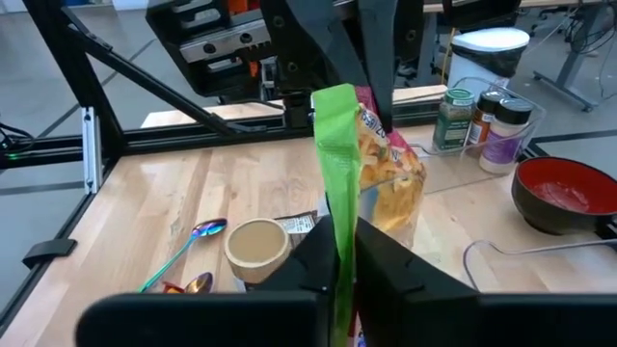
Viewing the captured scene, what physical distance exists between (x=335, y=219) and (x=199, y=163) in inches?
21.10

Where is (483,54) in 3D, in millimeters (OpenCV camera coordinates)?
(1028, -716, 1830)

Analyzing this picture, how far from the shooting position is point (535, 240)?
39.7 centimetres

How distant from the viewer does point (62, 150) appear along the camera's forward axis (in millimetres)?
612

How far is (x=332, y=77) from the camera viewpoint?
0.409 feet

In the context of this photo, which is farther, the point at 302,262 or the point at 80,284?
the point at 80,284

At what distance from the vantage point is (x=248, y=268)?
26.3 cm

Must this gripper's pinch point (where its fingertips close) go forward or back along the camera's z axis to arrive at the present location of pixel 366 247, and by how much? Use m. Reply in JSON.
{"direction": "back", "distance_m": 0.029}

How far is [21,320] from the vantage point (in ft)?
1.157

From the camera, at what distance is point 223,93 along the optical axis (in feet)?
0.606

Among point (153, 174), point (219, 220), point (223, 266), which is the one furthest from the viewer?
point (153, 174)

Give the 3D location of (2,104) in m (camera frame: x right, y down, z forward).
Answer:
(-2.742, -0.631, 2.757)

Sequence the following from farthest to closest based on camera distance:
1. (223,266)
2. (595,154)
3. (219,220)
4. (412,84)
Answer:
(412,84) → (595,154) → (219,220) → (223,266)

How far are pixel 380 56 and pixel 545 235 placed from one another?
42.0 cm

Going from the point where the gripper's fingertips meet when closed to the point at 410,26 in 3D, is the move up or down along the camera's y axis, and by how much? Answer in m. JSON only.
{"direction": "up", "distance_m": 0.090}

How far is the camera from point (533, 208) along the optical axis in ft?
1.239

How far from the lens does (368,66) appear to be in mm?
115

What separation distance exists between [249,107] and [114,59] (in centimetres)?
29.1

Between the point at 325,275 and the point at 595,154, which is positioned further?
the point at 595,154

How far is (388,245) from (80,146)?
0.737 meters

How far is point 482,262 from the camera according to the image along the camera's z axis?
0.377 m

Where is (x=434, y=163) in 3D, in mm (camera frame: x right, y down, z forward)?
(213, -21, 533)

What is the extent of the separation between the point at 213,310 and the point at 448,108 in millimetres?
538

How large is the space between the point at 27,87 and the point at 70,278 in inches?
147.75

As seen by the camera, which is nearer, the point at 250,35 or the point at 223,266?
the point at 250,35

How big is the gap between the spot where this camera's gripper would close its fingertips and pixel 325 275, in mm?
45

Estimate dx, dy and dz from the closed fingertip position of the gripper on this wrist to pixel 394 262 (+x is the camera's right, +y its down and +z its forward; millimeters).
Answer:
(9, 1, -39)
